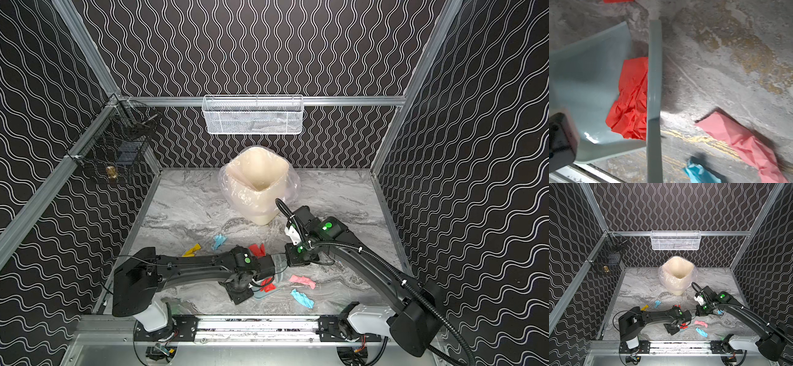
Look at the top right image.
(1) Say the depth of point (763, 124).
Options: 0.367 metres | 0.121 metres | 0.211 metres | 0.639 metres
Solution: 0.211 metres
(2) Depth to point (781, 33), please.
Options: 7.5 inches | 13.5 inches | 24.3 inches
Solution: 7.5 inches
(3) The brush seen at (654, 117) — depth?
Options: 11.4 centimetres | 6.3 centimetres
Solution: 11.4 centimetres
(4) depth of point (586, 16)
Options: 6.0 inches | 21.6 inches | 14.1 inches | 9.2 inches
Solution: 9.2 inches
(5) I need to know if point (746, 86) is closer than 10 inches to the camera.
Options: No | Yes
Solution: Yes
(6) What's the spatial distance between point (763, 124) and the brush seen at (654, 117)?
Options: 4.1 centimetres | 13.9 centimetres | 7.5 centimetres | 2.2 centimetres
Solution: 13.9 centimetres
